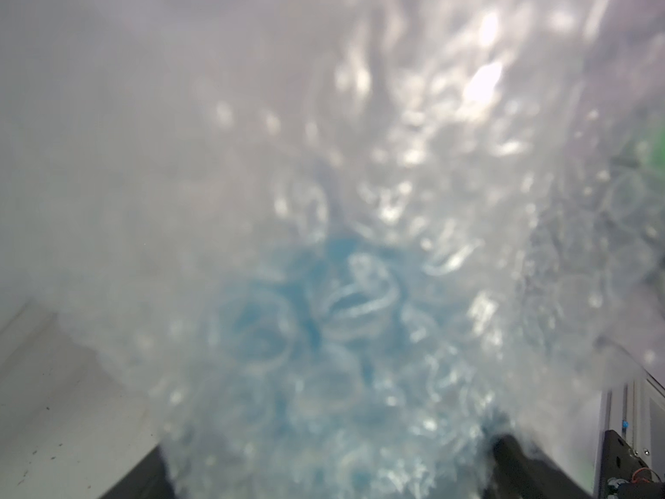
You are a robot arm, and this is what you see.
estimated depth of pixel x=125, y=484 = 71 mm
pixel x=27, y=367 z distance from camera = 250 mm
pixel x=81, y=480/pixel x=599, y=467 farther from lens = Pixel x=599, y=467
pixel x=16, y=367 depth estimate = 248 mm
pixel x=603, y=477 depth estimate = 376 mm
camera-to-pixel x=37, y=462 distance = 224 mm
